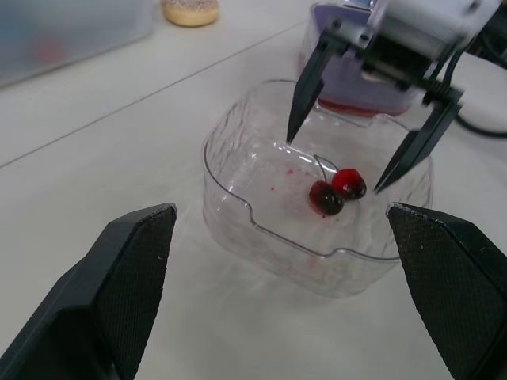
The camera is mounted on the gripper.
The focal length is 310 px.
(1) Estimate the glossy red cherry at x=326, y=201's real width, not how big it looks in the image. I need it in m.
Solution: 0.031m
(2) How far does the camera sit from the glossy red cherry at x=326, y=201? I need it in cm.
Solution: 25.8cm
